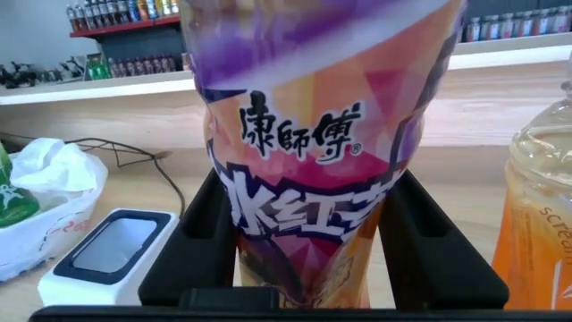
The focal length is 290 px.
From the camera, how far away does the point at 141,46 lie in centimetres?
215.6

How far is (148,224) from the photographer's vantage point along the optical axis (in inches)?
12.10

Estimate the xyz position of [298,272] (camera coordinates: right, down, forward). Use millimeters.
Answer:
(4, 35, 90)

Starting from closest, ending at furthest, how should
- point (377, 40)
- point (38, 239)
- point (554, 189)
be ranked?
point (377, 40), point (554, 189), point (38, 239)

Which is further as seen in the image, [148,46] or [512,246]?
[148,46]

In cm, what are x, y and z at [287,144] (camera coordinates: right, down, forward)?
(0.0, -0.3, 6.4)

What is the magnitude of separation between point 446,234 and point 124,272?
266 millimetres

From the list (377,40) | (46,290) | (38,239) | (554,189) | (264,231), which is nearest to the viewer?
(377,40)

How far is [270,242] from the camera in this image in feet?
0.28

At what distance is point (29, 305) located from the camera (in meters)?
0.31

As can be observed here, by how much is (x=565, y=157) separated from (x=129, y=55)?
101.68 inches

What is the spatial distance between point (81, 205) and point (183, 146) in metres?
0.31

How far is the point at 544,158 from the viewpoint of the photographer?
0.14 meters

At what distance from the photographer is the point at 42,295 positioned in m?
0.26

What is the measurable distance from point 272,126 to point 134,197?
20.30 inches

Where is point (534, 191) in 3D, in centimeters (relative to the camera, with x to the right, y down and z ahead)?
(12.3, 1.6, 14.2)

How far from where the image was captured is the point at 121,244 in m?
0.29

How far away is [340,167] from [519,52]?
1.323 feet

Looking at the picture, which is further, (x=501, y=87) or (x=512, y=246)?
(x=501, y=87)

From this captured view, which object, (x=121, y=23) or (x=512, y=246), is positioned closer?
(x=512, y=246)

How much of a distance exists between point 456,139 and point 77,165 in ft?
1.93

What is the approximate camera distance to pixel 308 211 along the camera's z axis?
76 mm

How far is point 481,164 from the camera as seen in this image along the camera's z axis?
17.06 inches
